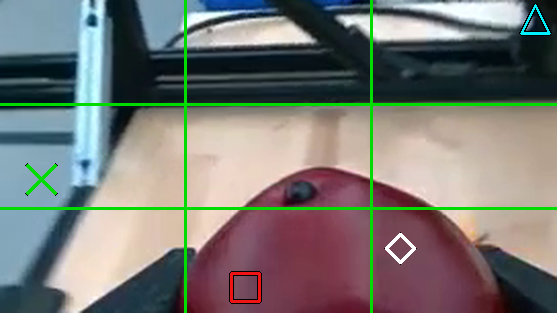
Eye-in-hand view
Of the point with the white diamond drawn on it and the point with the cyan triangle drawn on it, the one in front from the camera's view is the point with the white diamond drawn on it.
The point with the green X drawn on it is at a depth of 1.94m.
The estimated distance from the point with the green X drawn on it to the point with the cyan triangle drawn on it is 1.69m.
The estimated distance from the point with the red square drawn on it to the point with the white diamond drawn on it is 0.02m.
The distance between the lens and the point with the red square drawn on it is 0.08m.
